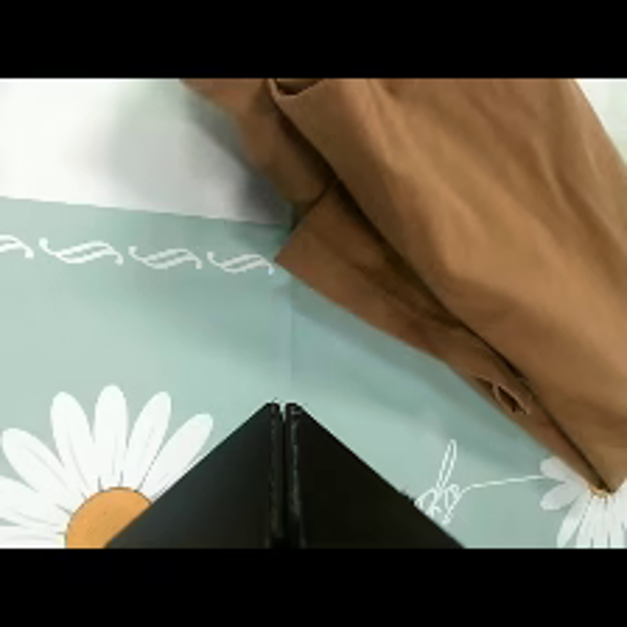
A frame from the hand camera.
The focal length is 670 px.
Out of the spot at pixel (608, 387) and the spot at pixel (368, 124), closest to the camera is the spot at pixel (368, 124).
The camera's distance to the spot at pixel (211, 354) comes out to 29.0 cm.
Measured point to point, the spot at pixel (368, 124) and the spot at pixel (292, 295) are 8.2 cm apart.
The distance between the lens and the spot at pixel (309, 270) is 31.4 cm.
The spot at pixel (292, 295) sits 31.1 cm from the camera.
